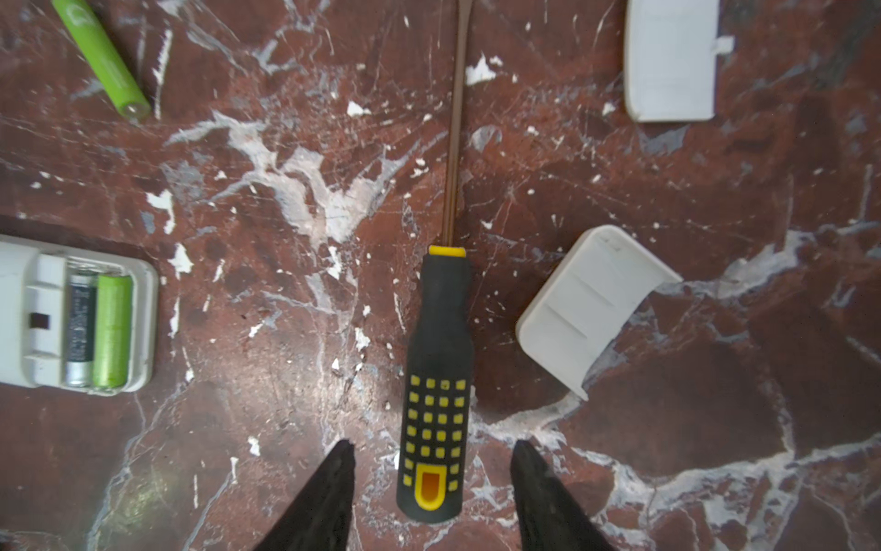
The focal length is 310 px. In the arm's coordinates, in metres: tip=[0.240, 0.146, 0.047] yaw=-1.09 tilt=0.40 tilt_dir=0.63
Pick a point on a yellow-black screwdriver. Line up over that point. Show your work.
Yellow-black screwdriver: at (437, 382)
Going straight down, the gripper lands at: (428, 430)
Gap right in the picture: about 0.003 m
Gap up in the picture: about 0.015 m
Picture right, in the arm's axes = (cos(yaw), sin(yaw)) = (cos(-1.09), sin(-1.09)) = (0.462, -0.887)
Picture up, in the arm's axes = (-sin(yaw), cos(yaw)) = (0.887, 0.462)
Move = gap right * picture right + gap up * picture up = 0.003 * (0.462, -0.887) + 0.015 * (0.887, 0.462) = (0.015, 0.004) m
Target = tip + move = (0.240, 0.146) + (0.015, 0.004) = (0.255, 0.150) m
Distance to move = sqrt(0.015^2 + 0.004^2) = 0.016 m
Lined up before the move (within 0.02 m)? 0.016 < 0.02, so yes
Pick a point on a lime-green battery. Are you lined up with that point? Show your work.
Lime-green battery: at (113, 329)
Going straight down, the gripper lands at: (428, 430)
Gap right in the picture: about -0.128 m
Gap up in the picture: about 0.029 m
Picture right, in the arm's axes = (cos(yaw), sin(yaw)) = (cos(-1.09), sin(-1.09)) = (0.462, -0.887)
Picture up, in the arm's axes = (-sin(yaw), cos(yaw)) = (0.887, 0.462)
Move = gap right * picture right + gap up * picture up = -0.128 * (0.462, -0.887) + 0.029 * (0.887, 0.462) = (-0.033, 0.127) m
Target = tip + move = (0.240, 0.146) + (-0.033, 0.127) = (0.207, 0.273) m
Distance to move = sqrt((-0.033)^2 + 0.127^2) = 0.131 m
Lined up (within 0.02 m)? 0.131 >= 0.02, so no
